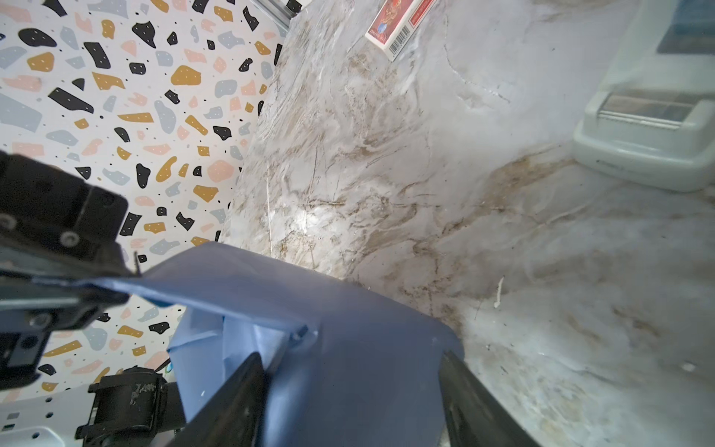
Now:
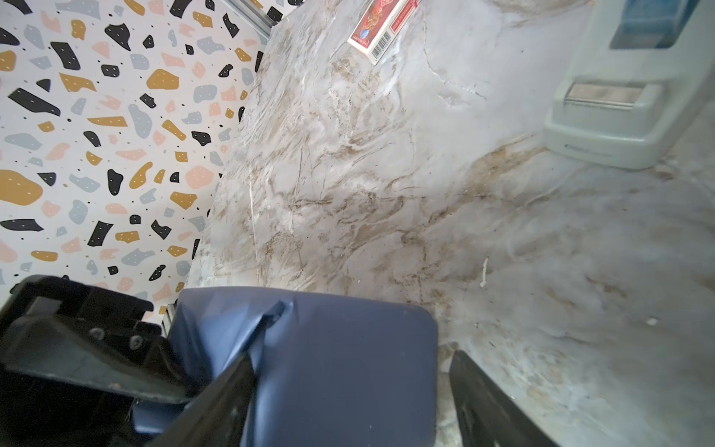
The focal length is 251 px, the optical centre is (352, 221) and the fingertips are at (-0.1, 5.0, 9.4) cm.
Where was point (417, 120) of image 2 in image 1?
[434, 122]
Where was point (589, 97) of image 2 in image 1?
[628, 111]
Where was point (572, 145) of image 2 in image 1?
[605, 161]
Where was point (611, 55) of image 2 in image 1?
[659, 60]
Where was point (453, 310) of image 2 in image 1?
[463, 328]
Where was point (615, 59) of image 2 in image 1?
[663, 64]
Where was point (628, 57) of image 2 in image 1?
[679, 64]
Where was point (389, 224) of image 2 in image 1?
[401, 232]
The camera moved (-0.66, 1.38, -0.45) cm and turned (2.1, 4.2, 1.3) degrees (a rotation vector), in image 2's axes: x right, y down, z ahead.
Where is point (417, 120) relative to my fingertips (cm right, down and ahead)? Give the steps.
Match in image 1: (434, 122)
Lens distortion: small, but non-square pixels can throw off triangulation
Depth ~ 24.0 cm
Right of the camera ~ 6.3 cm
Down from the camera ~ -9.0 cm
From the fingertips = (right, down, depth) - fingertips = (6.3, -9.0, 24.0) - (-0.1, 5.0, 9.4) = (6.4, -14.0, 14.6) cm
Between the fingers? no
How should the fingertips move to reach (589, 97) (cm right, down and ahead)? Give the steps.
Match in image 1: (628, 111)
Lens distortion: small
Without the rotation = (628, 111) rotated by (-2.1, -4.2, -1.3) degrees = (585, 124)
Shift in y = 124 - 97 = 27 px
Pixels from centre = 124 - 221 = -97 px
Depth = (focal length * move down - pixels from centre * move ahead) / shift = (251 * 1.38 - (-97) * (-0.45)) / 27 = (346.38 - 43.65) / 27 = 302.73 / 27 = 11.2 cm
Right of the camera ~ 10.6 cm
Down from the camera ~ -5.2 cm
From the fingertips = (right, down, depth) - fingertips = (10.6, -5.2, 11.2) - (-0.1, 5.0, 9.4) = (10.7, -10.2, 1.8) cm
Between the fingers? no
